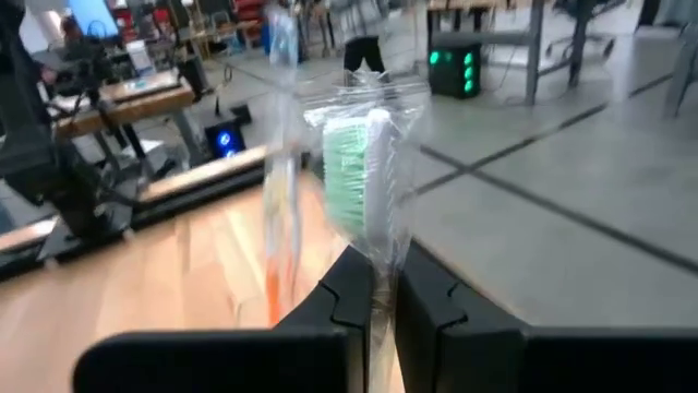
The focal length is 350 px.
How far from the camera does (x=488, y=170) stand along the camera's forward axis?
2.194 metres

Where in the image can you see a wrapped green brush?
(364, 174)

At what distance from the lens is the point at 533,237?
162.2cm

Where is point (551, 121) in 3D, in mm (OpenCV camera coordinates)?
(1529, -544, 2635)

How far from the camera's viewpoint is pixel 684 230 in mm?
1489

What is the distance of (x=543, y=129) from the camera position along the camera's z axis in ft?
8.315

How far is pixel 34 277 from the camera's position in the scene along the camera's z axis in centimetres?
50.7

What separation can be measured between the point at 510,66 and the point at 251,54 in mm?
5011

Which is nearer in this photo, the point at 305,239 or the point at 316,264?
the point at 316,264

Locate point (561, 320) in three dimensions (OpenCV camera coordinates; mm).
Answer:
(755, 445, 1239)

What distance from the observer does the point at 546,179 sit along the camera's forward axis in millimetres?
1999

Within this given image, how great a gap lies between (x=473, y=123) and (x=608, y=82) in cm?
133.4

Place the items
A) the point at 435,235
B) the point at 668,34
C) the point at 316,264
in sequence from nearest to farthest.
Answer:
the point at 316,264, the point at 435,235, the point at 668,34

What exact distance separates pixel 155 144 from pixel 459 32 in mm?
3032

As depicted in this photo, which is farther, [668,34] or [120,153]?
[668,34]

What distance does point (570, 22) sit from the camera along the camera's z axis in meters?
3.368

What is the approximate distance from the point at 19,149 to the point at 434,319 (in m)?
0.602

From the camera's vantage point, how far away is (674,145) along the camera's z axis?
6.743 ft
